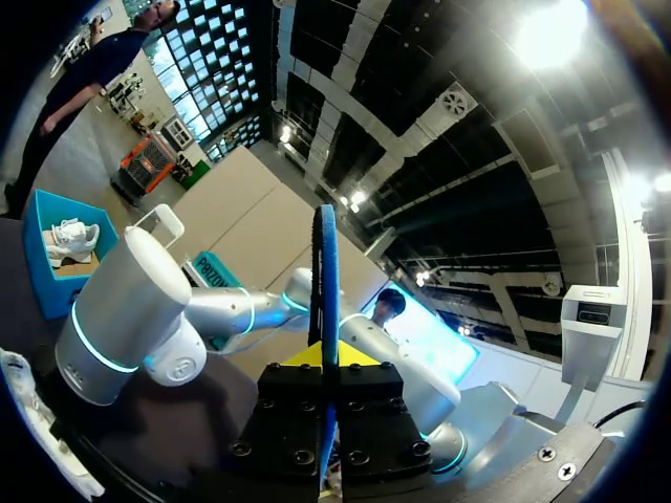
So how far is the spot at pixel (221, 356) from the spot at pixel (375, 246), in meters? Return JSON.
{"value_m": 7.837}

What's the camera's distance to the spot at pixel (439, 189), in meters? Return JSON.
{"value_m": 5.457}

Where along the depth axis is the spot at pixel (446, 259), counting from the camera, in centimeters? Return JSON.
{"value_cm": 712.7}

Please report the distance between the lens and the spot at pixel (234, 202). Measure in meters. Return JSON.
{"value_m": 2.155}

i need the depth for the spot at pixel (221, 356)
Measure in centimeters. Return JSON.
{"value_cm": 83.9}

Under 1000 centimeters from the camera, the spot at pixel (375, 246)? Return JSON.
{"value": true}

